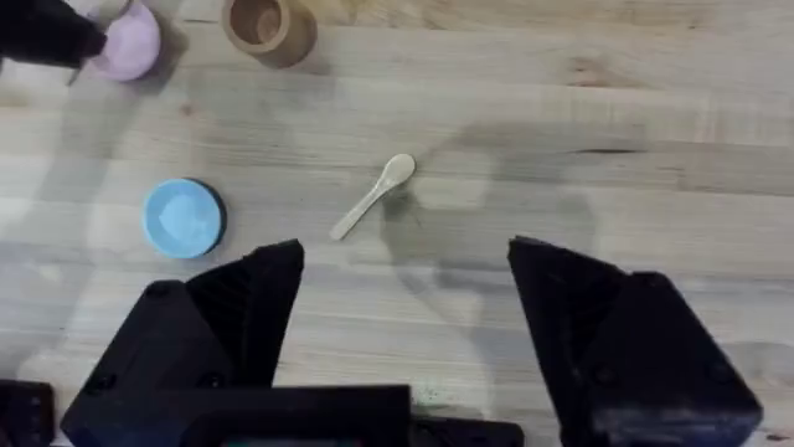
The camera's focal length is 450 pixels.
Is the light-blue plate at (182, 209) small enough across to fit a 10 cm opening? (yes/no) yes
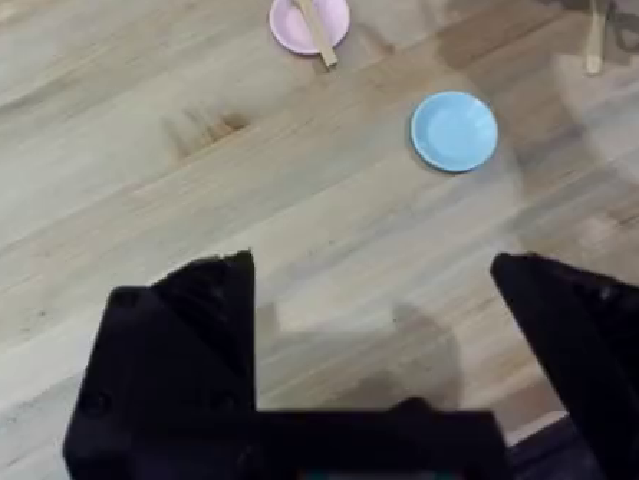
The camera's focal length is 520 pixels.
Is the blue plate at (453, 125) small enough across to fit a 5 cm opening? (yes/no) no
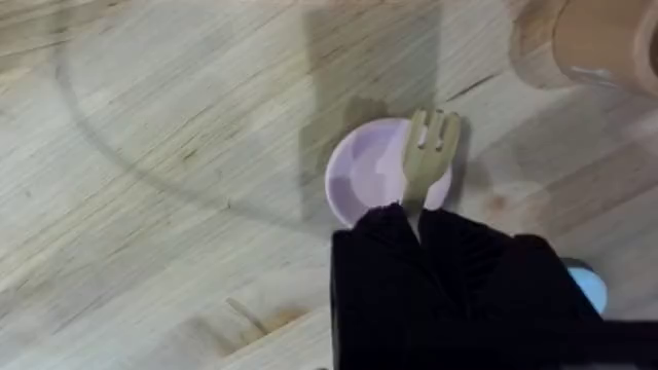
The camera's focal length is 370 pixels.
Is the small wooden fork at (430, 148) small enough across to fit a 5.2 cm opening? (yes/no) yes
